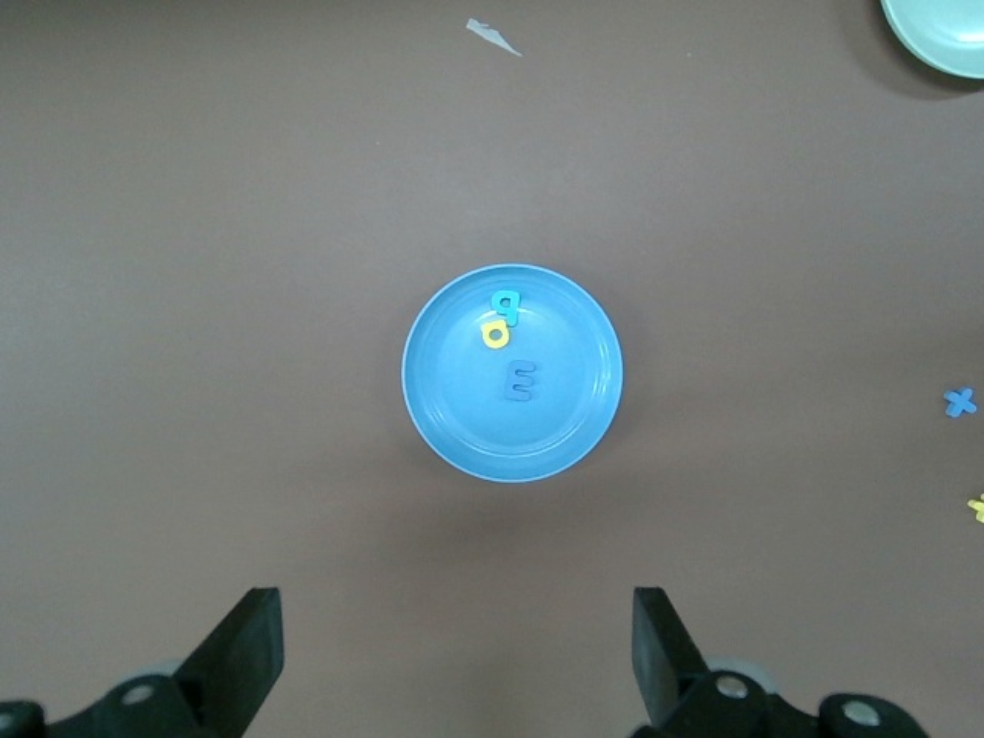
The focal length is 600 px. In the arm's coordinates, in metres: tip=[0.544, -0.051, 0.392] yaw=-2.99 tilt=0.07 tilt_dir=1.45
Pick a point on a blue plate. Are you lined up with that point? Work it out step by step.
Blue plate: pixel (511, 400)
Spot straight below the gripper: (493, 376)
Offset right in the picture ≈ 0.016 m
Offset up in the picture ≈ -0.023 m
Picture right, in the arm's axes = (cos(yaw), sin(yaw)) = (cos(-2.99), sin(-2.99)) = (-0.989, -0.151)
Picture up, in the arm's axes = (-sin(yaw), cos(yaw)) = (0.151, -0.989)
Move = offset right * picture right + offset up * picture up = 0.016 * (-0.989, -0.151) + (-0.023) * (0.151, -0.989) = (-0.019, 0.020) m
New position = tip + move = (0.544, -0.051) + (-0.019, 0.020) = (0.525, -0.031) m
Length of the move = sqrt((-0.019)^2 + 0.020^2) = 0.028 m
Lined up (within 0.02 m)? 0.028 >= 0.02, so no
